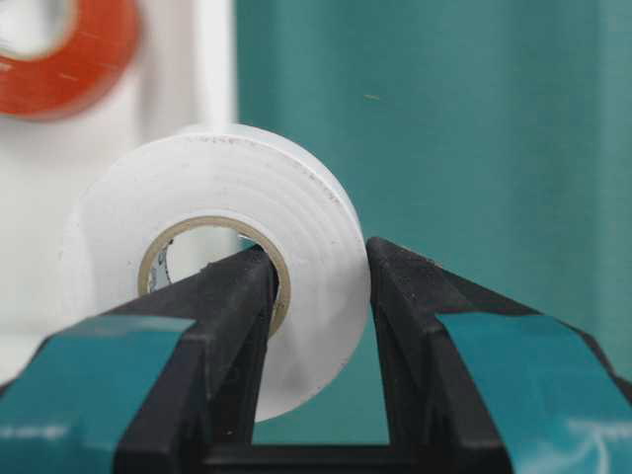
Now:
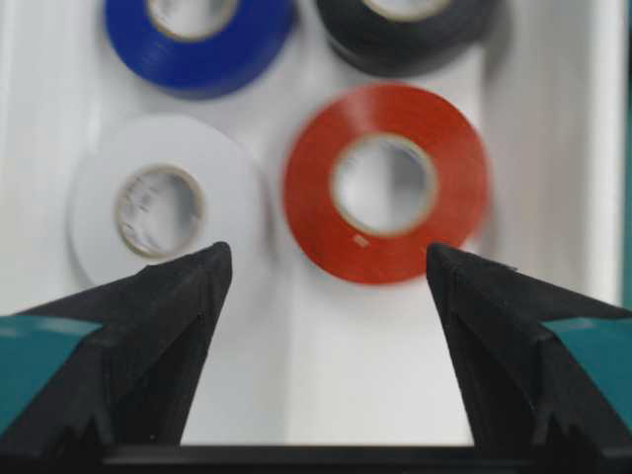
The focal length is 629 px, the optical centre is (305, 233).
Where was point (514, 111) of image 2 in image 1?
out of view
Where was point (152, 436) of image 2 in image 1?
on the gripper
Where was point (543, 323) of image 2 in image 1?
on the gripper
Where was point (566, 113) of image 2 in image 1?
out of view
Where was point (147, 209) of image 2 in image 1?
out of view
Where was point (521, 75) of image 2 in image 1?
out of view
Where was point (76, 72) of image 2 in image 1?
out of view
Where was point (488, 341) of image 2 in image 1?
on the gripper
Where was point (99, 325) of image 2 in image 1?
on the gripper
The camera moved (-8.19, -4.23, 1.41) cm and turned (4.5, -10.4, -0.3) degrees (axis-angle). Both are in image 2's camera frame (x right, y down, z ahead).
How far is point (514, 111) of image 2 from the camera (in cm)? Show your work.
Same point in image 1: out of view, so can't triangulate
Depth ≈ 22.8 cm
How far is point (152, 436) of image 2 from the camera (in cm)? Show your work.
Same point in image 1: it moves with the camera, so can't triangulate
Depth ≈ 12.3 cm
